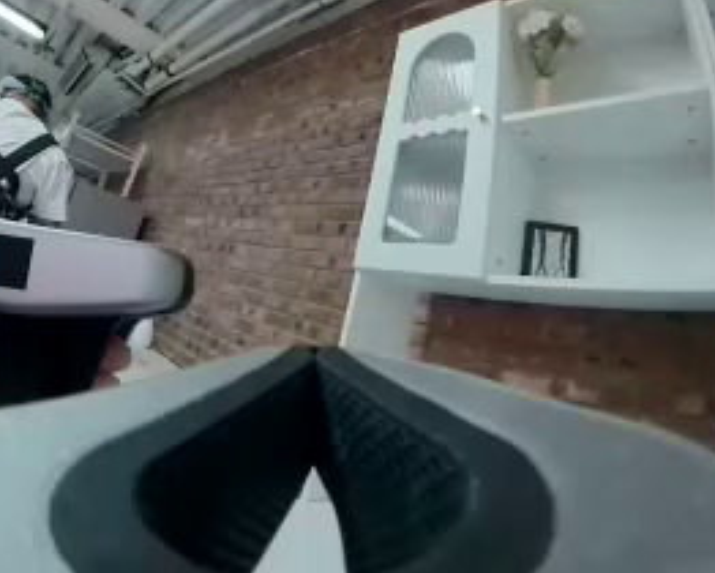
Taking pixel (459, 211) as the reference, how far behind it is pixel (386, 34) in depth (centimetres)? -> 73.1 centimetres
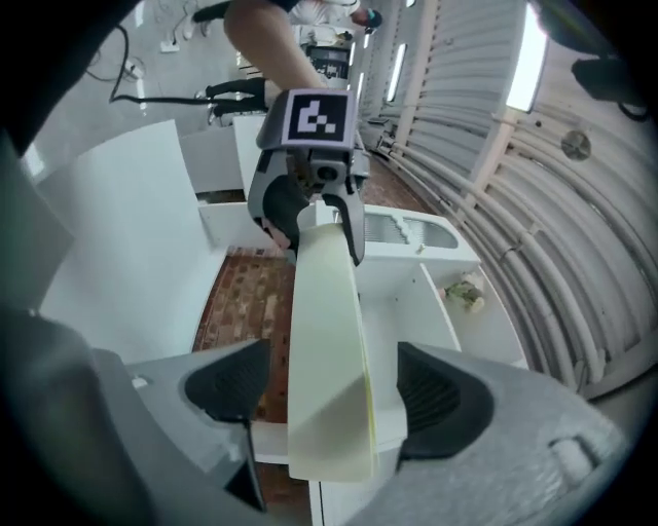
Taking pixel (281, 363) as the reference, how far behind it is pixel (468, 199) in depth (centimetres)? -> 65.9 centimetres
